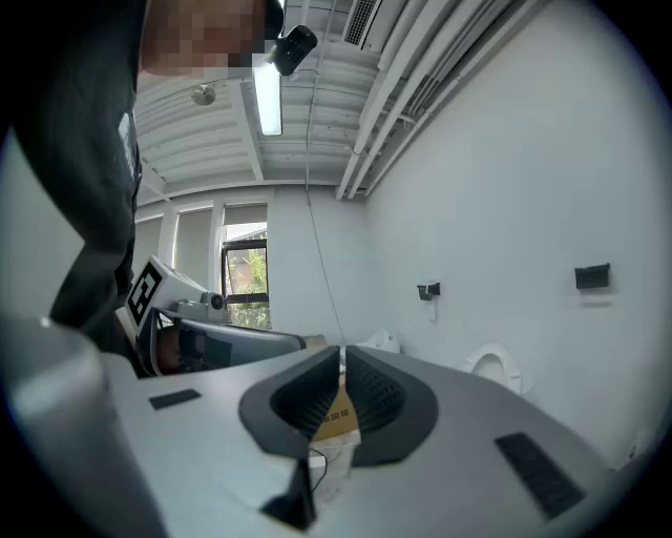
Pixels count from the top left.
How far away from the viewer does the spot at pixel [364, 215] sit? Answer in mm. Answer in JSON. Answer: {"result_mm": 2475}
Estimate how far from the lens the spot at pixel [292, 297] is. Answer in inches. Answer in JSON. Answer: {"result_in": 80.9}
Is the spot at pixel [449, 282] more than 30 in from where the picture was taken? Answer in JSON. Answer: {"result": true}
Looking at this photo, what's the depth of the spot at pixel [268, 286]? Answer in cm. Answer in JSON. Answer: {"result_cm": 217.5}
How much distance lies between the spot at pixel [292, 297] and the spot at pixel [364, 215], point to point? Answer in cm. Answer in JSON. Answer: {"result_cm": 167.1}
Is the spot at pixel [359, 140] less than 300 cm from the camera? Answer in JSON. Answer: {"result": true}
